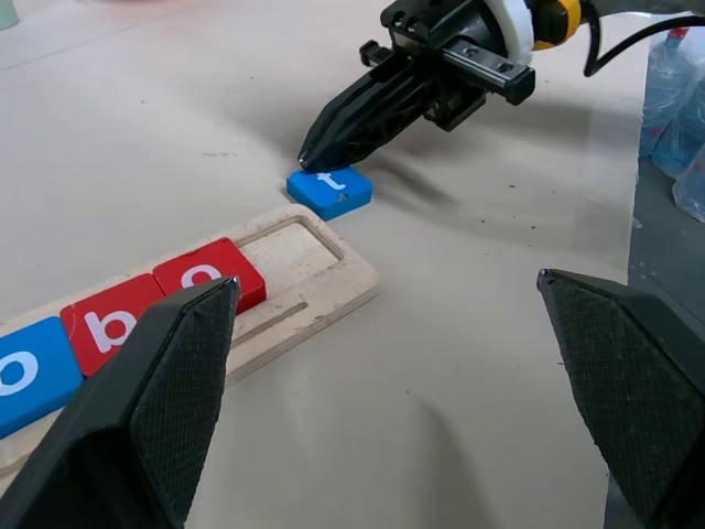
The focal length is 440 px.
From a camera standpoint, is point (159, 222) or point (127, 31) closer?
point (159, 222)

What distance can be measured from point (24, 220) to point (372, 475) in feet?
0.570

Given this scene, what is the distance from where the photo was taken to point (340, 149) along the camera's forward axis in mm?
201

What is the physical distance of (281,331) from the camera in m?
0.144

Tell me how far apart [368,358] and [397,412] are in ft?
0.067

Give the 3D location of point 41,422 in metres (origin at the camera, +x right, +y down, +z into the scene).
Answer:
(-0.085, 0.043, 0.117)

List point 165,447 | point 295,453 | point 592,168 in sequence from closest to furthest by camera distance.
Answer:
point 165,447 < point 295,453 < point 592,168

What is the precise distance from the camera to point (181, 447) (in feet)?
0.230

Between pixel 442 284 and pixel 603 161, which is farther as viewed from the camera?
pixel 603 161

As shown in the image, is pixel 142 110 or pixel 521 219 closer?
pixel 521 219

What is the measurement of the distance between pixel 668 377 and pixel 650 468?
15 mm

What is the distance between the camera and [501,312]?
162mm

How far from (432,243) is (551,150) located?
11.9cm

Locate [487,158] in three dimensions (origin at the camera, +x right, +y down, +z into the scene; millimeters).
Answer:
(75, -60, 242)

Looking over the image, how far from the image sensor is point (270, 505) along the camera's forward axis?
0.111 metres

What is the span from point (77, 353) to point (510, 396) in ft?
0.436

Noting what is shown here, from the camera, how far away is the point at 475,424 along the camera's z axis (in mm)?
131

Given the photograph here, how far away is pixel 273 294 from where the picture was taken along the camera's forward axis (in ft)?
0.515

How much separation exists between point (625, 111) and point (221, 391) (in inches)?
13.08

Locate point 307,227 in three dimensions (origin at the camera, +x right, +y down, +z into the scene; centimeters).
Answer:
(-1.9, -1.6, 18.4)

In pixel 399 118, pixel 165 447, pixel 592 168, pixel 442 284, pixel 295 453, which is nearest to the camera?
pixel 165 447

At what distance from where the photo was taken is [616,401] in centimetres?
7.3

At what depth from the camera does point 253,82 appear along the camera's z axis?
0.288 metres
